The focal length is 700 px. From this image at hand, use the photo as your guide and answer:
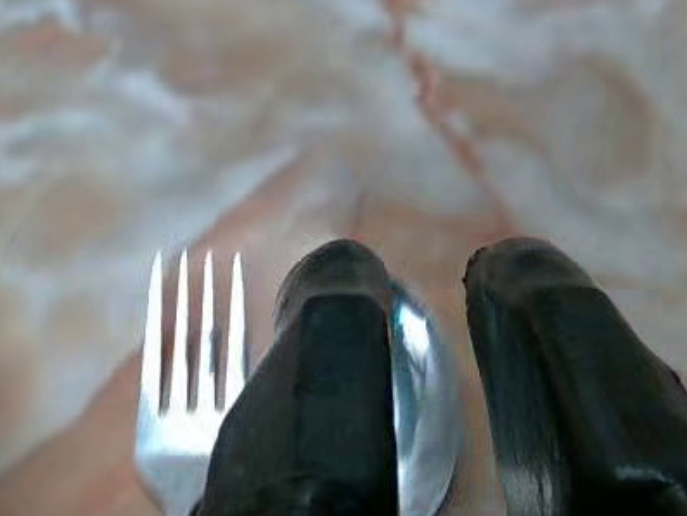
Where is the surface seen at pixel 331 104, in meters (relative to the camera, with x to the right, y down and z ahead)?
(-0.004, -0.049, 0.222)

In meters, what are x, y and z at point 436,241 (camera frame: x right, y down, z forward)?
(0.026, -0.004, 0.191)

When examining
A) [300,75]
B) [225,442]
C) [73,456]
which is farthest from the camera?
[300,75]

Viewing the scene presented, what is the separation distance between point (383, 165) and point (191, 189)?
5.7cm

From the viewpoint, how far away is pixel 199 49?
0.768 feet

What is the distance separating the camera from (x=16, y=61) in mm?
224

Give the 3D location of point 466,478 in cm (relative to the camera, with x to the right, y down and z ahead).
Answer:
(2.6, 4.7, 14.9)

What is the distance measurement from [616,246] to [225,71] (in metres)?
0.133

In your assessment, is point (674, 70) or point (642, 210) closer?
point (642, 210)

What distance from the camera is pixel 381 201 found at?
0.651 feet

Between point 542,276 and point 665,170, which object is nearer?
point 542,276

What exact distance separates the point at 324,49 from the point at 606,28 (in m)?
0.107

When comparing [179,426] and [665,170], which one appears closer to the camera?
[179,426]

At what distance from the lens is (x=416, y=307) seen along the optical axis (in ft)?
0.528

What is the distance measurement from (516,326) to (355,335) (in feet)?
0.061

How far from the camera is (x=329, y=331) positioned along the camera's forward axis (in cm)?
7.4

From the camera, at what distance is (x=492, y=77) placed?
0.236m

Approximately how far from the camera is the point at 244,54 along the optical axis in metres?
0.234

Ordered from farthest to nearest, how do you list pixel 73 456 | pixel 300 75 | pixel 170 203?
1. pixel 300 75
2. pixel 170 203
3. pixel 73 456

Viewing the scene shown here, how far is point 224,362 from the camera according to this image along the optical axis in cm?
16.2

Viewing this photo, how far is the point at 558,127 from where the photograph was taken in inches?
8.77

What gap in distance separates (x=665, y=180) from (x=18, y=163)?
19.2cm

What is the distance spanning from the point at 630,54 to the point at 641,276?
0.337 ft
